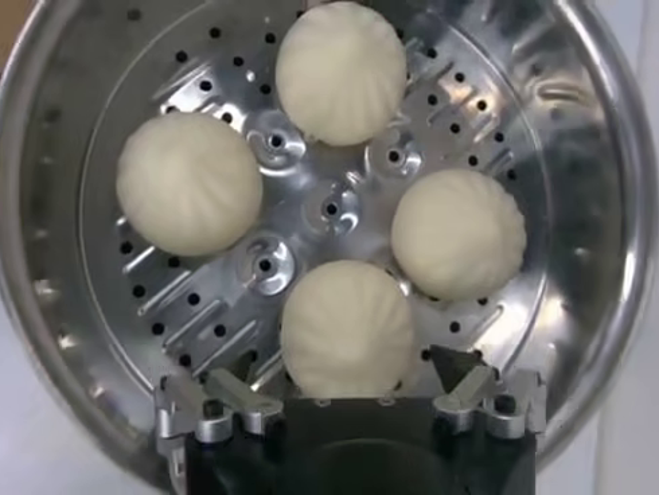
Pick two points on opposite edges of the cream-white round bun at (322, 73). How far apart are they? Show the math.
Physical span ≈ 6.8 cm
Opposite edges: (276, 73), (405, 73)
Span in pixels = 405 − 276 = 129 px
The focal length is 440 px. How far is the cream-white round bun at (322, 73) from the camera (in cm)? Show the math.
Depth = focal length × physical span ÷ span in pixels = 440 × 6.8 ÷ 129 = 23.2 cm
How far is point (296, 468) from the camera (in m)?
0.130
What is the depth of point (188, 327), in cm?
25.0
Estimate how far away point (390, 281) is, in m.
0.231
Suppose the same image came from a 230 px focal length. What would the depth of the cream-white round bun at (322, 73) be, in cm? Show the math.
Depth = focal length × physical span ÷ span in pixels = 230 × 6.8 ÷ 129 = 12.1 cm
